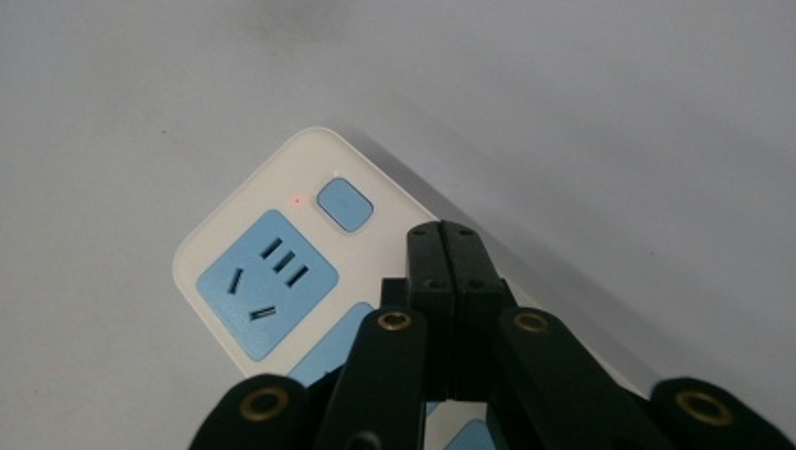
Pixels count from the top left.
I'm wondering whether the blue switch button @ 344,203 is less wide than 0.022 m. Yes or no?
yes

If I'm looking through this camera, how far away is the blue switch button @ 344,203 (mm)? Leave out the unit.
124

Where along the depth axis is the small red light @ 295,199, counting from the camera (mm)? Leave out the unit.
127

